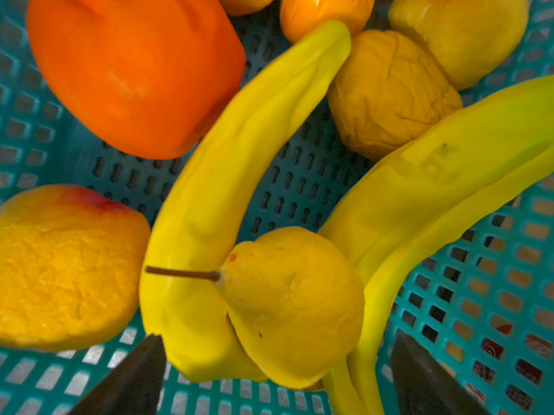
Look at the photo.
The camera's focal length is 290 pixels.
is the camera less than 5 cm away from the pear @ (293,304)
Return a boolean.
False
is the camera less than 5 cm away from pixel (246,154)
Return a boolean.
False
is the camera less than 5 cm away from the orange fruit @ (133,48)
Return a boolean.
False
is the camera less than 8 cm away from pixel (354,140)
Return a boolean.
False
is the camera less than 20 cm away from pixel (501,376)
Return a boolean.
True
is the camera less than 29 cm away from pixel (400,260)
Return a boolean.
True
